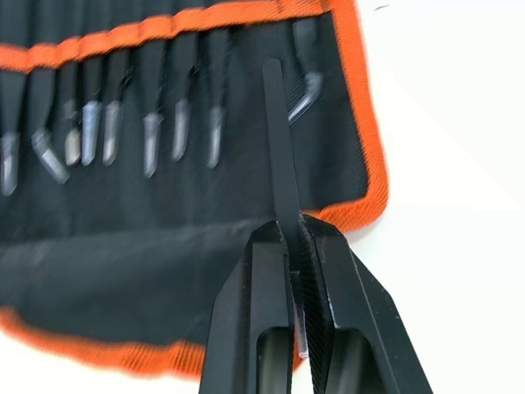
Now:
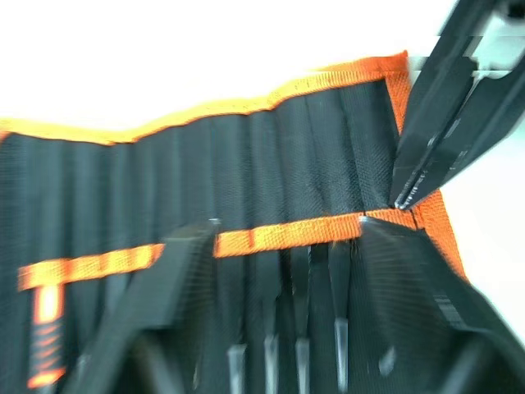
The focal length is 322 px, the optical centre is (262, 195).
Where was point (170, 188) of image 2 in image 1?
out of view
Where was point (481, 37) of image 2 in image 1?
out of view
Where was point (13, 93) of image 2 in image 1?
out of view
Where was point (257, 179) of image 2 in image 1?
out of view
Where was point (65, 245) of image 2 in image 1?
out of view
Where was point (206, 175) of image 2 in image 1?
out of view
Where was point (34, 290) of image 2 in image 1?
out of view
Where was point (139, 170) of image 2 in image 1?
out of view
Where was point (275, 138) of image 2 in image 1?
out of view
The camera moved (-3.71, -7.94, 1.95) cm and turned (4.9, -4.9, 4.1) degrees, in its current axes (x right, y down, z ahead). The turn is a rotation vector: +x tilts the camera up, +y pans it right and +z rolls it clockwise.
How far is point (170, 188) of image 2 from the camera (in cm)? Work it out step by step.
In image 1: out of view, so can't triangulate
Depth by eye ≈ 12.1 cm
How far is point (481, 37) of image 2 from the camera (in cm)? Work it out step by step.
In image 1: out of view, so can't triangulate
Depth by eye ≈ 10.0 cm
